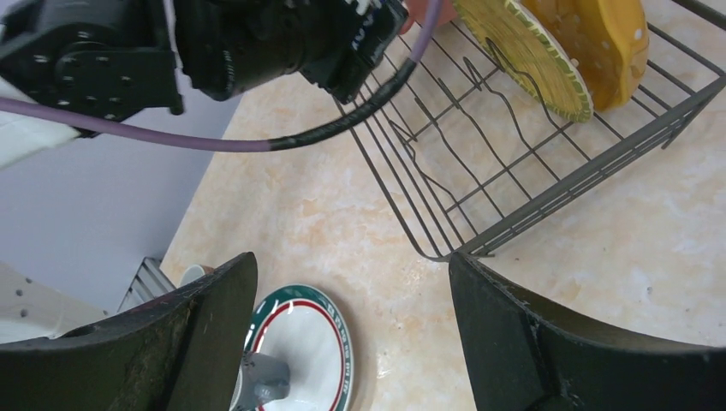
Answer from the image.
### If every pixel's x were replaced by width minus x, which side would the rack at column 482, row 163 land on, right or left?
left

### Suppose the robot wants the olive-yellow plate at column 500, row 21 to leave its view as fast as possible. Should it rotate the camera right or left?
left

